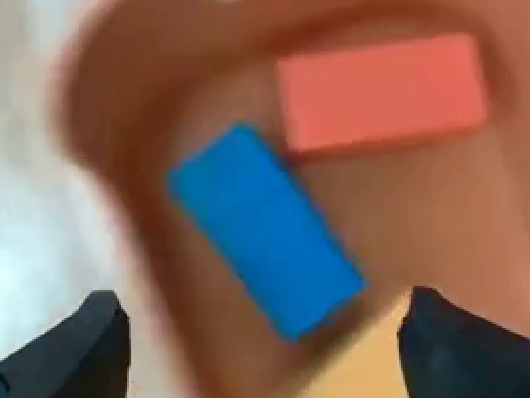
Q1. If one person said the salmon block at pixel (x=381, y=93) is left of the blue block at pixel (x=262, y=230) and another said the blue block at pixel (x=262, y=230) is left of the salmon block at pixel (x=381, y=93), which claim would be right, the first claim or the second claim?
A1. the second claim

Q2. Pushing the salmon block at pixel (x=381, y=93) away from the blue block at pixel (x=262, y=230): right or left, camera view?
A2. right

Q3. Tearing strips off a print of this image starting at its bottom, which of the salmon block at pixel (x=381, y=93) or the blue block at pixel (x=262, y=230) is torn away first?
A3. the blue block

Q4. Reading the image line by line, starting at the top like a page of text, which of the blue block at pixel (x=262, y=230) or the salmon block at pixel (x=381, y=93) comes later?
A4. the blue block

